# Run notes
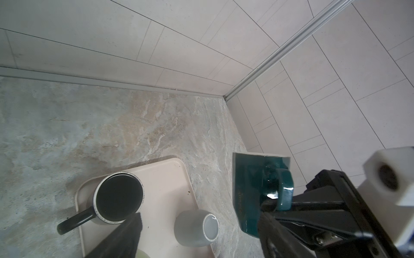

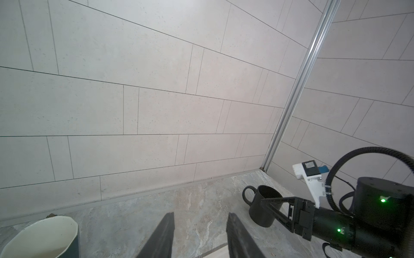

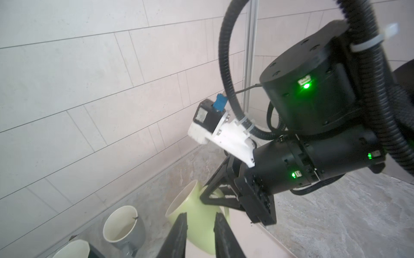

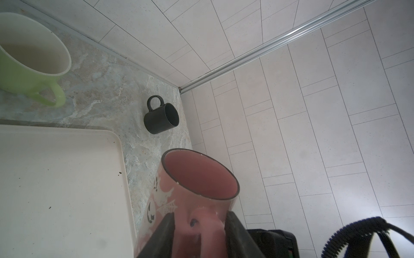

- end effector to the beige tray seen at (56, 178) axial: 15.3 centimetres
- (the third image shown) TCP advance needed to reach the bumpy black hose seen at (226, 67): 9.5 centimetres
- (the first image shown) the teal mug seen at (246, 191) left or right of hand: right
